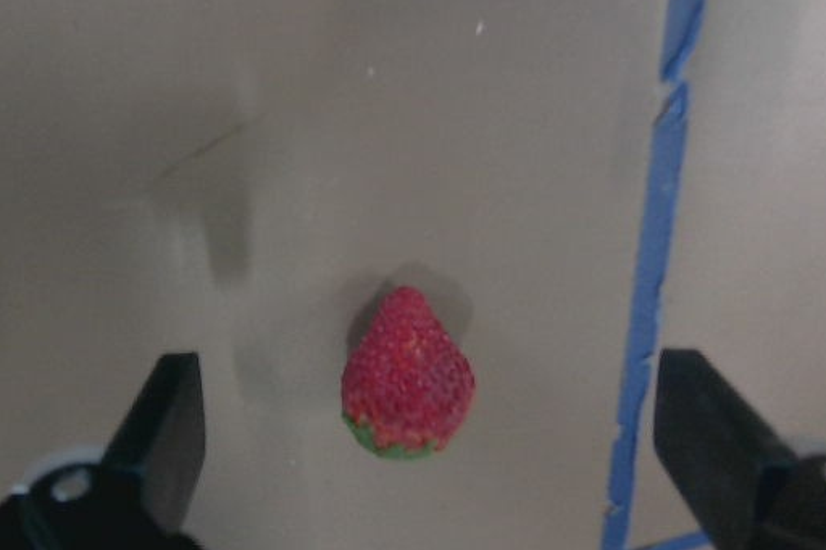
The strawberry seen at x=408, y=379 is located 1 centimeter from the end effector's fingertips.
